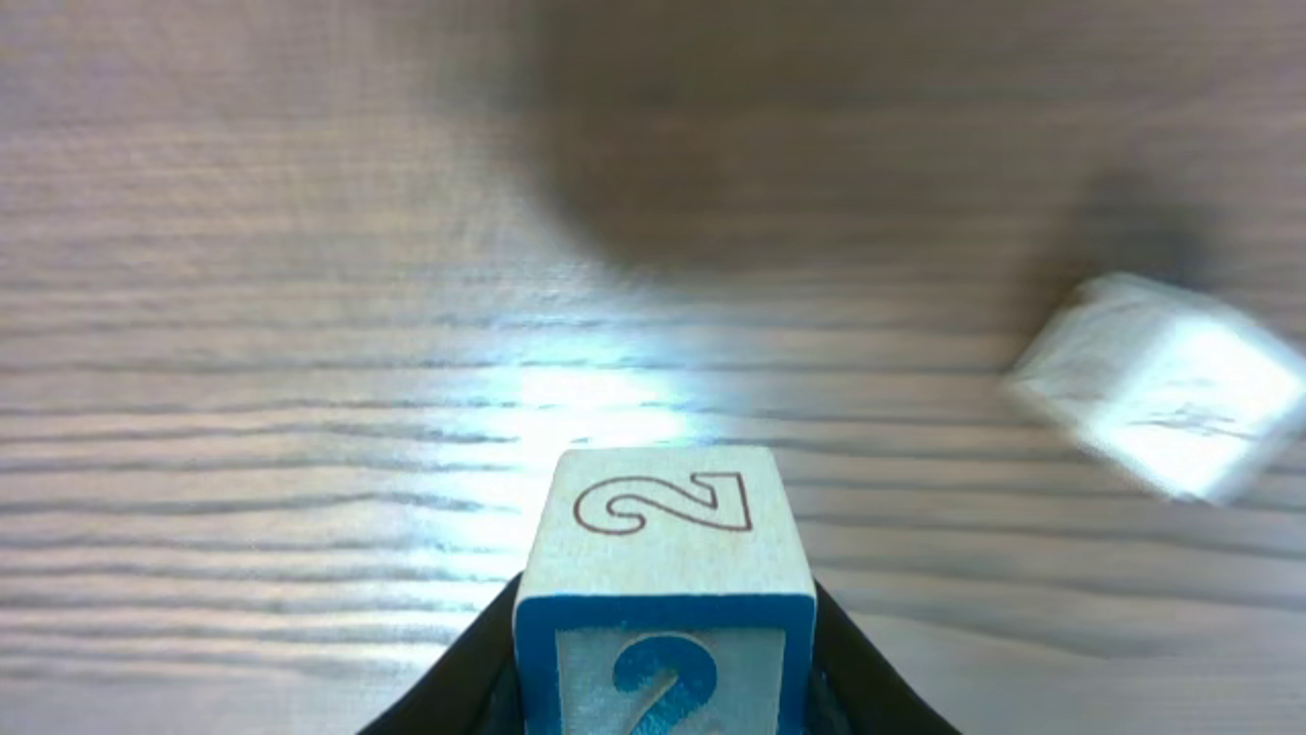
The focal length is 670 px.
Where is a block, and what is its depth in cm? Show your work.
Pixel: (664, 615)
Opposite edges: (519, 591), (813, 591)
Size in the image = 813 - 519 = 294 px
Physical size: about 2.9 cm
Depth = focal length * physical size / size in the image = 670 * 2.9 / 294 = 6.6 cm
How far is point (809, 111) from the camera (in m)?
0.134
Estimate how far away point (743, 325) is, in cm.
14.8
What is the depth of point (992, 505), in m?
0.163
